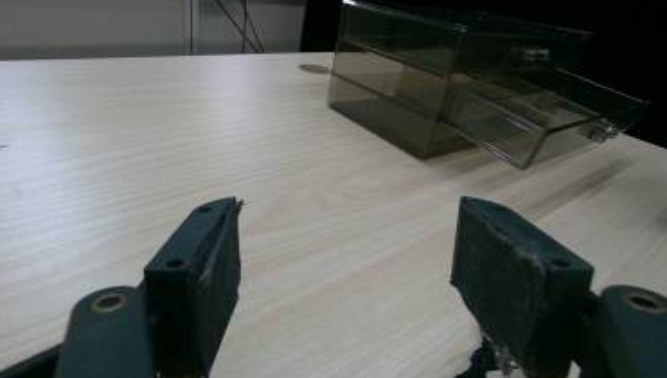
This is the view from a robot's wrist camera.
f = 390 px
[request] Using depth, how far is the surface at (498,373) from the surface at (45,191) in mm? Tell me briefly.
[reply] Straight line: 245 mm.
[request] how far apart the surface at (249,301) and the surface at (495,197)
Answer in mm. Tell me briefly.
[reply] Around 217 mm, point to point.
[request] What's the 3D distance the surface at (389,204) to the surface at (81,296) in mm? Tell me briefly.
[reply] 183 mm or so.
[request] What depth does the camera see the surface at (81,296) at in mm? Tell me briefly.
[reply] Estimated at 154 mm.
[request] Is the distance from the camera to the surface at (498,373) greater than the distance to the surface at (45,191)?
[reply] No
